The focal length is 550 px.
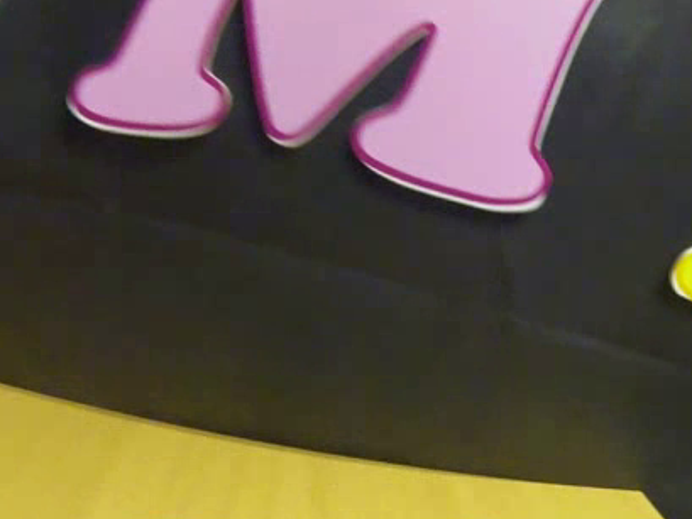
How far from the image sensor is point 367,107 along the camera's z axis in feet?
1.23

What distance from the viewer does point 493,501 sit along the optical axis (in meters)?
0.47

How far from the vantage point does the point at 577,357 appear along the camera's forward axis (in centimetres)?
45.5

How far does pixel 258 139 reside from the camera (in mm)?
386

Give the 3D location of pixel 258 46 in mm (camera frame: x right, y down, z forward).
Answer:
(-67, -174, 356)

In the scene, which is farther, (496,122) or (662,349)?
(662,349)

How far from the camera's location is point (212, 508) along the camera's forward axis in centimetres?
39.8

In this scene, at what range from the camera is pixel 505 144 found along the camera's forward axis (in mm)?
383

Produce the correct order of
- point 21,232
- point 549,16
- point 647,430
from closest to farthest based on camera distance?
point 549,16 < point 21,232 < point 647,430

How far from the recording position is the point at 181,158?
0.39 metres

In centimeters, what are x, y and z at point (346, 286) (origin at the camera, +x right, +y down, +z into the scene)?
(0.0, 2.4, 43.3)

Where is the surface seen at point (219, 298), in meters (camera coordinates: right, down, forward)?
(-0.105, 0.033, 0.437)

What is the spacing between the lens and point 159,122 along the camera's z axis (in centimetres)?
37.4

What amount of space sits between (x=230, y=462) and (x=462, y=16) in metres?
0.47

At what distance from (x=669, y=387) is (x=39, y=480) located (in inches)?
24.04

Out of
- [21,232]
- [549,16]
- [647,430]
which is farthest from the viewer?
[647,430]

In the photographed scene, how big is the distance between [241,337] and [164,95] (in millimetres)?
234

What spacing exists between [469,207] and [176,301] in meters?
0.25

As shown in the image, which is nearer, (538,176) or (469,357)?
(538,176)

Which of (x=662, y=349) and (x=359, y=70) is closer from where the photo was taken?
(x=359, y=70)

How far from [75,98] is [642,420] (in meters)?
0.62

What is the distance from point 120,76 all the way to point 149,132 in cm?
5.6

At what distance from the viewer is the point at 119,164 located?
38.8 cm
